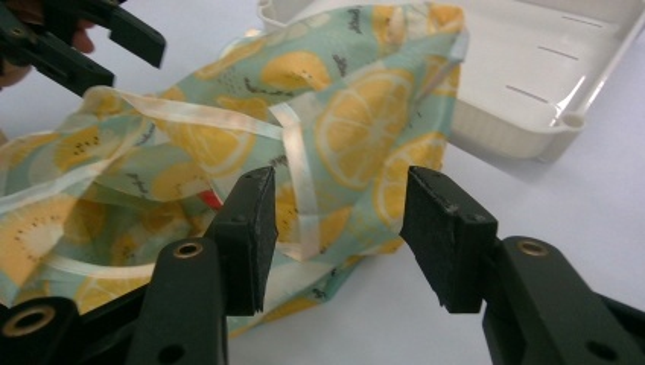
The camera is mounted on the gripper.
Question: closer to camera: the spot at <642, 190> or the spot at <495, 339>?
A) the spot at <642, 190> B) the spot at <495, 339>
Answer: B

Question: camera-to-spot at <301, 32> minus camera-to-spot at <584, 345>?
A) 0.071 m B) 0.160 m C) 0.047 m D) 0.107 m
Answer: D

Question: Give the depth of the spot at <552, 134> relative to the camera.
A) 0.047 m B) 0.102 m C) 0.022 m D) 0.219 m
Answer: D

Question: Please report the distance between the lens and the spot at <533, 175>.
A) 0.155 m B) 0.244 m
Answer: B

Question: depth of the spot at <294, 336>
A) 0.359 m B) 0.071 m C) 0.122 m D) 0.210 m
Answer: D

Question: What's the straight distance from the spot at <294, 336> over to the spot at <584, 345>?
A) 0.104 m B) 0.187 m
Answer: B

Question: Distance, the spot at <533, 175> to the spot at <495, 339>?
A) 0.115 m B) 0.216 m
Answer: B

